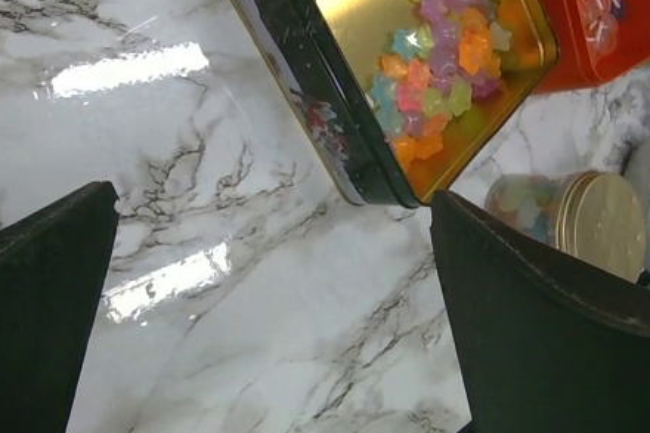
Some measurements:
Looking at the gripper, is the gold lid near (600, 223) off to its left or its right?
right

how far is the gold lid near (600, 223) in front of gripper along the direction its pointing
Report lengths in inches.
about 4.1in

